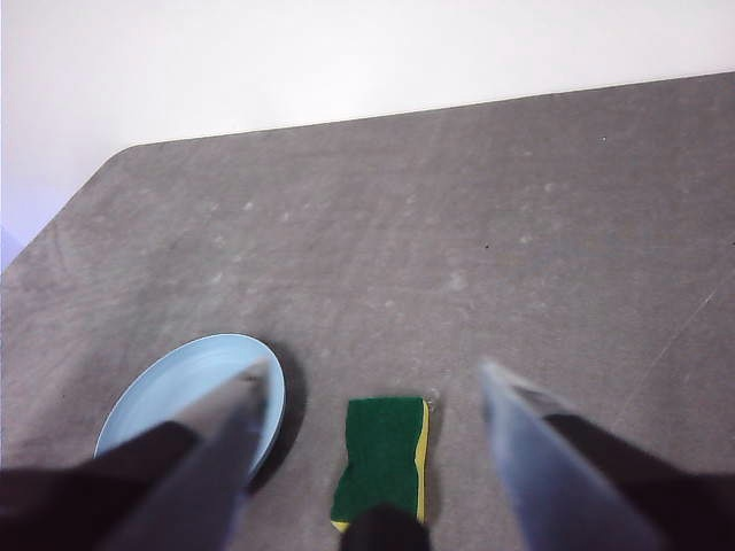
Depth reading at pixel (500, 69)? -> Approx. 705 mm.
Depth reading at the plate at (190, 385)? -> Approx. 551 mm.
Depth reading at pixel (255, 278)? -> Approx. 647 mm.
